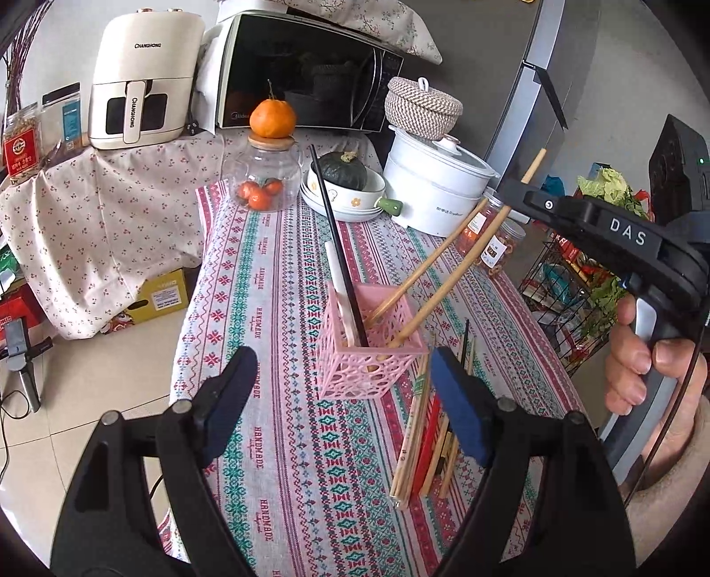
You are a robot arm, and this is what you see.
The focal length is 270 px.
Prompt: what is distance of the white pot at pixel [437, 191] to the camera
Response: I'd estimate 18.6 inches.

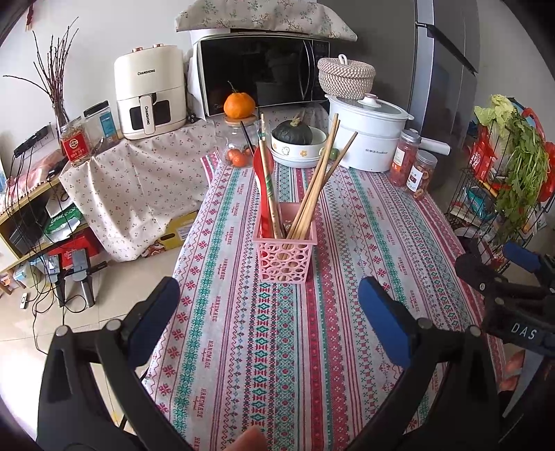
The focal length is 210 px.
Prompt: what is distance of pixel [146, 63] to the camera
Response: I'd estimate 16.2 inches.

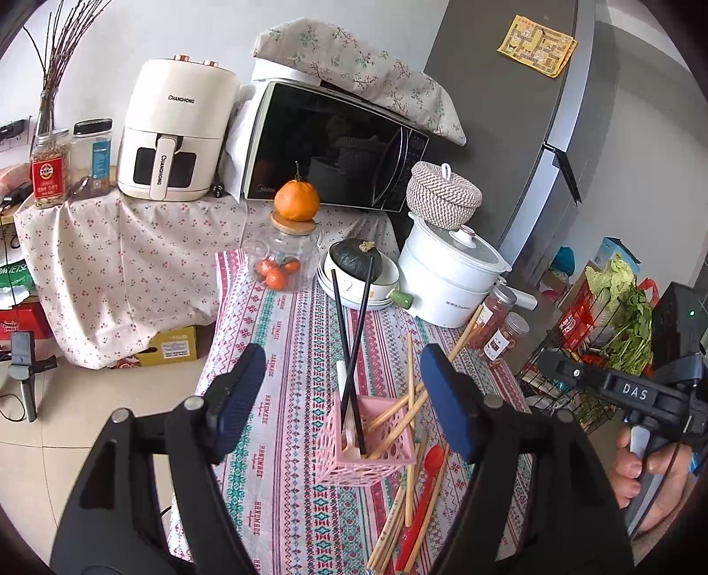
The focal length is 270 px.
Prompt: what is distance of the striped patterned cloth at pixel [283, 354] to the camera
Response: I'd estimate 15.1 inches.

